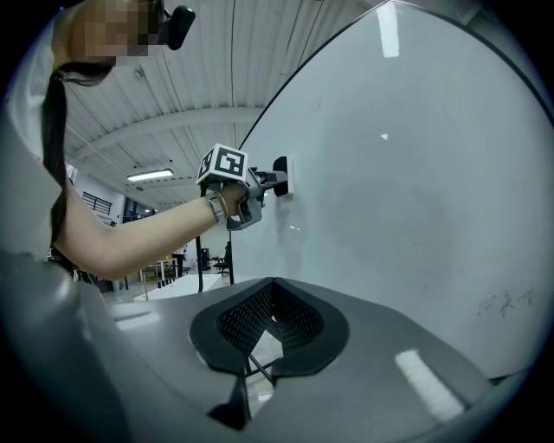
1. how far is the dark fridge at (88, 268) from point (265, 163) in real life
This photo doesn't show any dark fridge.
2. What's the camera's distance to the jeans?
I can't see the jeans here.
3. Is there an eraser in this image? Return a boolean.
True
